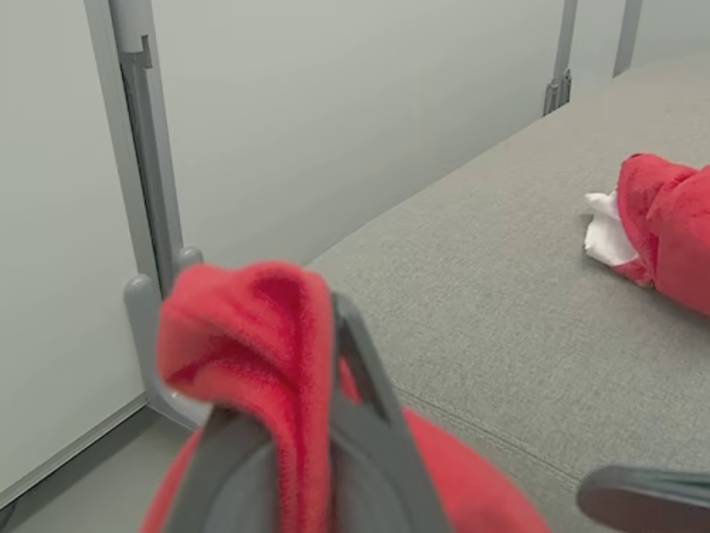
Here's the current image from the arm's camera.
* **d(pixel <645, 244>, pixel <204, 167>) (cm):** 52
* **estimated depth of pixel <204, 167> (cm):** 83
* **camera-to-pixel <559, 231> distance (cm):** 60
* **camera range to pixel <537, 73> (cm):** 150
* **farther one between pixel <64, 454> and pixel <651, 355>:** pixel <64, 454>
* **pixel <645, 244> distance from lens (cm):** 51
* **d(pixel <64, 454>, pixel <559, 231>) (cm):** 60
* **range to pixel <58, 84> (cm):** 65
